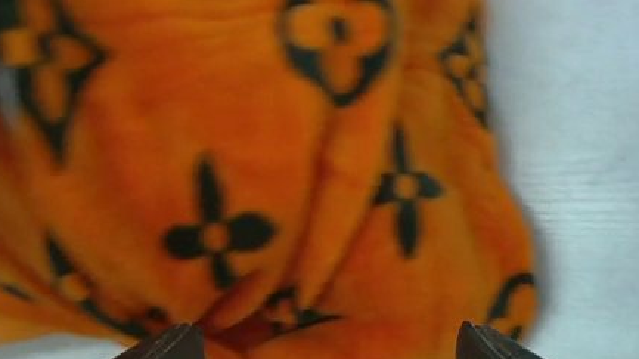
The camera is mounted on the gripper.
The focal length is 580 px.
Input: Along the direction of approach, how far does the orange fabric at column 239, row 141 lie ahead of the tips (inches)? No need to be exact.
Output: I'd say 4 in.
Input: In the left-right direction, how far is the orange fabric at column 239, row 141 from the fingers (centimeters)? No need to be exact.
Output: Approximately 3 cm to the left.
